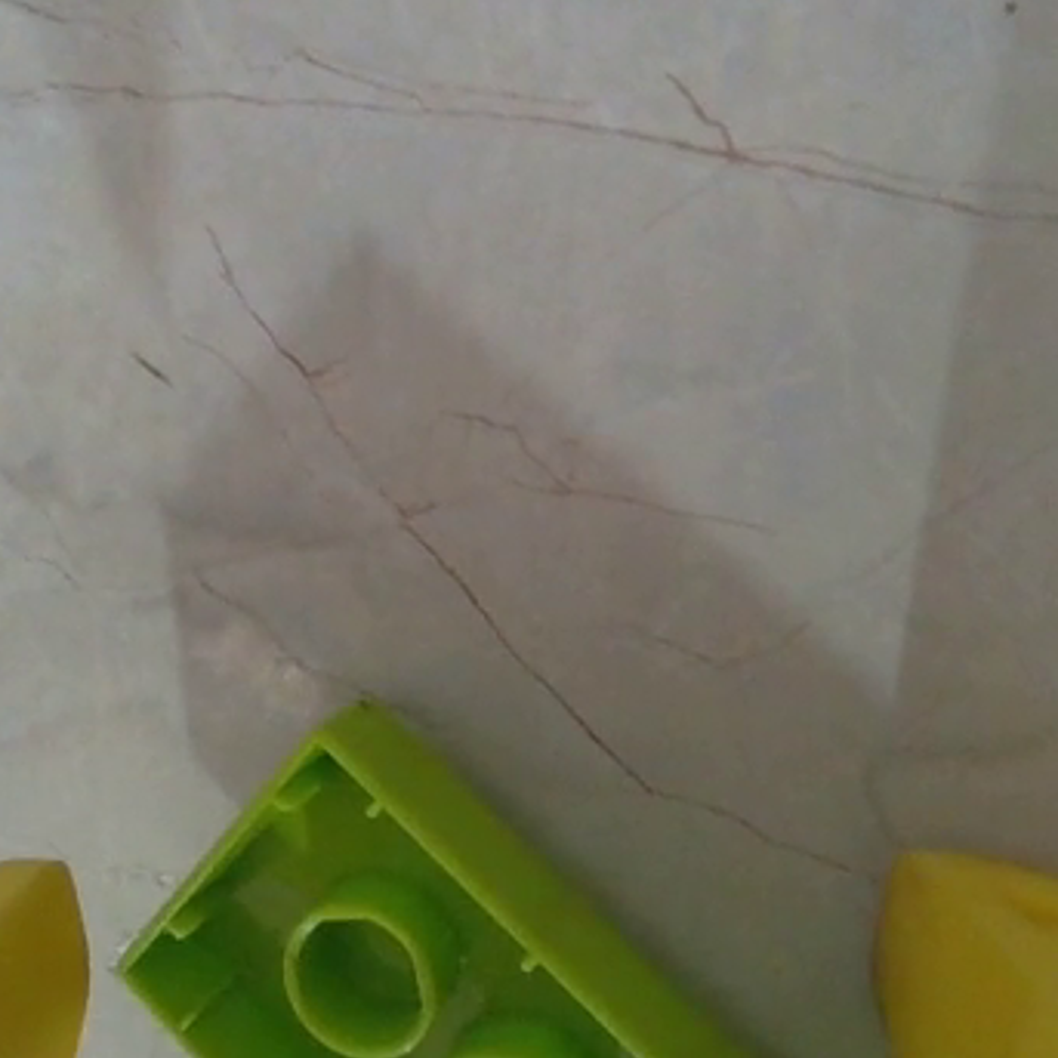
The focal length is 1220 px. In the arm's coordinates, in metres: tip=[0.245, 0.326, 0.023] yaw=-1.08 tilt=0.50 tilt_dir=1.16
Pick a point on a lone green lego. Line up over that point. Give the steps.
Lone green lego: at (411, 1031)
Going straight down, the gripper lands at: (483, 911)
Offset right in the picture: about -0.005 m
Offset up in the picture: about -0.010 m
Picture right, in the arm's axes = (cos(yaw), sin(yaw)) = (cos(-1.08), sin(-1.08)) = (0.471, -0.882)
Picture up, in the arm's axes = (-sin(yaw), cos(yaw)) = (0.882, 0.471)
Move = offset right * picture right + offset up * picture up = -0.005 * (0.471, -0.882) + (-0.010) * (0.882, 0.471) = (-0.011, 0.000) m
Target = tip + move = (0.245, 0.326) + (-0.011, 0.000) = (0.234, 0.326) m
Length of the move = sqrt((-0.011)^2 + 0.000^2) = 0.011 m
Already lined up (within 0.02 m)? 0.011 < 0.02, so yes
